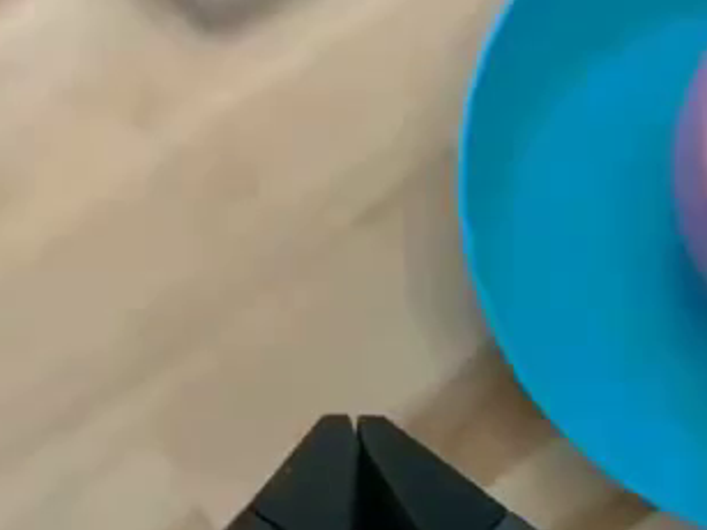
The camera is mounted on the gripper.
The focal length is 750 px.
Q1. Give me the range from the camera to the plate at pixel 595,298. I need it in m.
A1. approximately 0.296 m

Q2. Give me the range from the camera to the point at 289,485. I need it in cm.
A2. approximately 7.8 cm

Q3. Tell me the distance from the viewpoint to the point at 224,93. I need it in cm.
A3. approximately 30.3 cm

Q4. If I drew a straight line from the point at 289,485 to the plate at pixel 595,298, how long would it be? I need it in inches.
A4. approximately 9.4 in

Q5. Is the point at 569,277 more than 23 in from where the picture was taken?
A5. no

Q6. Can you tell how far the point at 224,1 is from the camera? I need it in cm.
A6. approximately 30.3 cm

